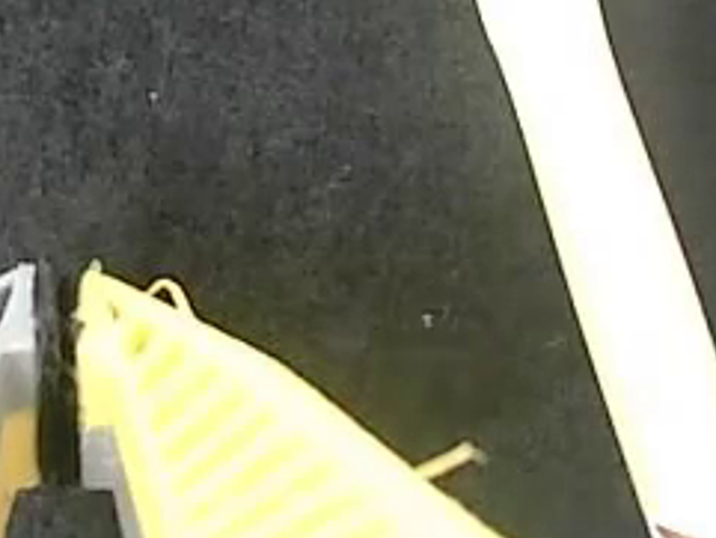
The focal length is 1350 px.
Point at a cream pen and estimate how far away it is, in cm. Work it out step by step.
Location: (604, 242)
Endpoints: (587, 341), (700, 305)
Size in pixels = √((700 − 587)² + (341 − 305)²) = 119 px
Actual size ≈ 1.3 cm
Distance from the camera = focal length × actual size / size in pixels = 1350 × 1.3 / 119 = 14.7 cm
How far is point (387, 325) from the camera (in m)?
0.17
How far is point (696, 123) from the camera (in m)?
0.17
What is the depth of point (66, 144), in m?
0.17
